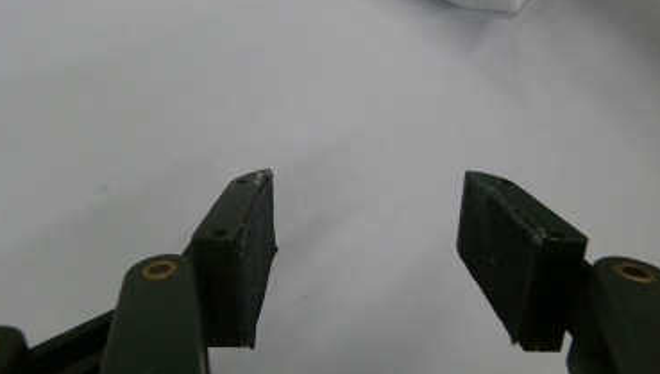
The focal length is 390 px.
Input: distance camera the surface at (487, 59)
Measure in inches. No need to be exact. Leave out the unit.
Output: 8
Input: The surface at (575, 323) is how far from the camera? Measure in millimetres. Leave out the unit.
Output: 73
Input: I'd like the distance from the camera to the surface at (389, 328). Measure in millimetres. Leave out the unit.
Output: 145
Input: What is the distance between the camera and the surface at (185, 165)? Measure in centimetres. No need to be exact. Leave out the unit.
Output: 15
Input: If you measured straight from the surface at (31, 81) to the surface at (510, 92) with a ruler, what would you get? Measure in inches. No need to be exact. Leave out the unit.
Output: 9
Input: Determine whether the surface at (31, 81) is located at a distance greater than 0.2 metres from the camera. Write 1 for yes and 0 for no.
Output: 0
